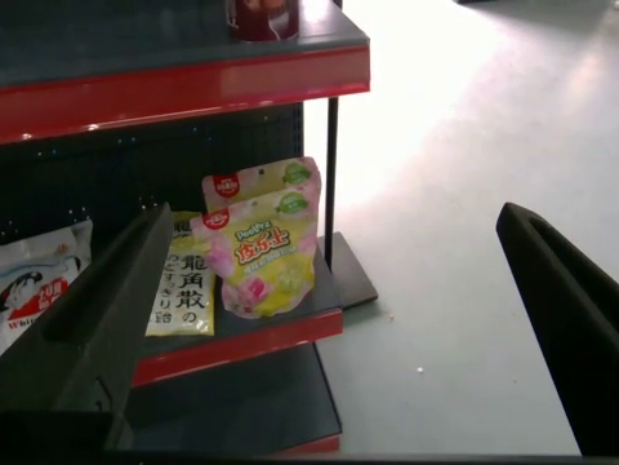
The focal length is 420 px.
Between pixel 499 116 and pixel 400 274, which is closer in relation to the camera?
pixel 400 274

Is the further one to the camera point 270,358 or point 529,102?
point 529,102

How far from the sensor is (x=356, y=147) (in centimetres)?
209.6

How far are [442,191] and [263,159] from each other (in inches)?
49.65

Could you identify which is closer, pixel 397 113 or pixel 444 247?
pixel 444 247

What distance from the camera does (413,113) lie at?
2.334 meters

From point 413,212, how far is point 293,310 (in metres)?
1.211

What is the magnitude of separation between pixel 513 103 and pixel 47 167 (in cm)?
241.6

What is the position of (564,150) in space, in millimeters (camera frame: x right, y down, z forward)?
(1273, -410, 2147)

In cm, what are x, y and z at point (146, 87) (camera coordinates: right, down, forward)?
(-13.6, -12.1, 35.0)

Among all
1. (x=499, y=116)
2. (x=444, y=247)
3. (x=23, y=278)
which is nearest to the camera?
(x=23, y=278)

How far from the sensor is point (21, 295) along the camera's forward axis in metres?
0.649

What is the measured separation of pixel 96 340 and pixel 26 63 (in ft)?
1.231

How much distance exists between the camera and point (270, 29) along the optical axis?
0.375m

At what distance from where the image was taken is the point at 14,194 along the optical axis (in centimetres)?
74.3

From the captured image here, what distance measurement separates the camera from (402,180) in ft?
6.380

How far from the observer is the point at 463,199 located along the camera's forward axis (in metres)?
1.874

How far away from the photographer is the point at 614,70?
275.2 centimetres

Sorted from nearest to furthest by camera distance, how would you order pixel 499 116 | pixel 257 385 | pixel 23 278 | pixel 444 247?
pixel 23 278, pixel 257 385, pixel 444 247, pixel 499 116

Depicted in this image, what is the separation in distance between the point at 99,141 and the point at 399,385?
104.7cm

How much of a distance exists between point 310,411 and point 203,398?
25.7 cm

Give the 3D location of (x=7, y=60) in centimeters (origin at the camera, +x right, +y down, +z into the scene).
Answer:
(-26.1, -14.9, 35.9)

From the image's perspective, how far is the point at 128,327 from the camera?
9.2 centimetres
